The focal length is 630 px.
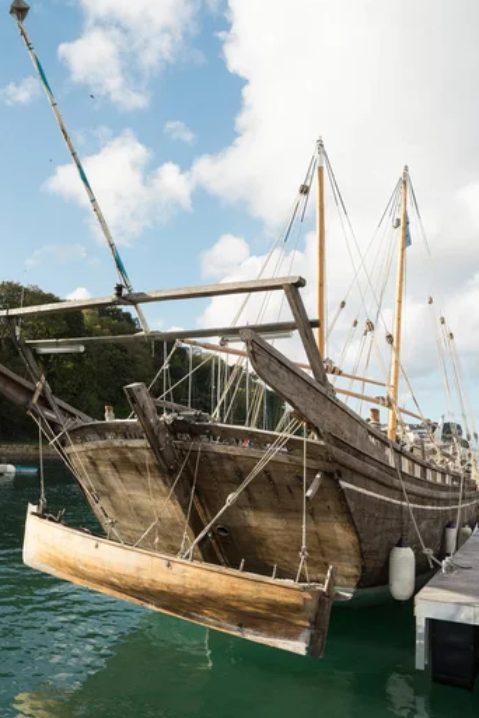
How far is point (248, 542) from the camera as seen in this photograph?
34.4 ft

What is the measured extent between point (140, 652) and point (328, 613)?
4.33 metres

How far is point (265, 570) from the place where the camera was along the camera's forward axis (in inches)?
420

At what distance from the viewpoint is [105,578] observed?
8524 millimetres

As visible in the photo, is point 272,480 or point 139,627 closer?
point 272,480

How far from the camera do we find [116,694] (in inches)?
333

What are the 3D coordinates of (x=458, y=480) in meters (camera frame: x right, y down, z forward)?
(6.36, 3.54, 18.31)

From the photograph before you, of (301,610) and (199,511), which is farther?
(199,511)

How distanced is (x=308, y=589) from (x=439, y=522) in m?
8.45

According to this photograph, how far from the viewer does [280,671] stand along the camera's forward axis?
30.8 feet

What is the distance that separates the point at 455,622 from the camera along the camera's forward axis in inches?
337

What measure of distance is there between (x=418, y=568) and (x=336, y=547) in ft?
13.2

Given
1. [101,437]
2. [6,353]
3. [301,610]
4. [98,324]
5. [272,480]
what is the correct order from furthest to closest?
1. [98,324]
2. [6,353]
3. [101,437]
4. [272,480]
5. [301,610]

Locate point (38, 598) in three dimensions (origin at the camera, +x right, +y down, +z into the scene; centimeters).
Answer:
(-426, 508, 1360)

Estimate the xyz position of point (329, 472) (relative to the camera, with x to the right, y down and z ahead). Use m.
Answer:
(1.31, 1.64, 9.16)

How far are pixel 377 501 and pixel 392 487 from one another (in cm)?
78

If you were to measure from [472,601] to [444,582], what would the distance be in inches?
57.2

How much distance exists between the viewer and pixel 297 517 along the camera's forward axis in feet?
32.0

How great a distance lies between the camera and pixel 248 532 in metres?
10.3

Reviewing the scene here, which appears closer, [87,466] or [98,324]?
[87,466]

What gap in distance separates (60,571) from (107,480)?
2715 millimetres

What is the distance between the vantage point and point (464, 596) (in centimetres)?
889

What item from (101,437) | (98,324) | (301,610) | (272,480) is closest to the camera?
(301,610)
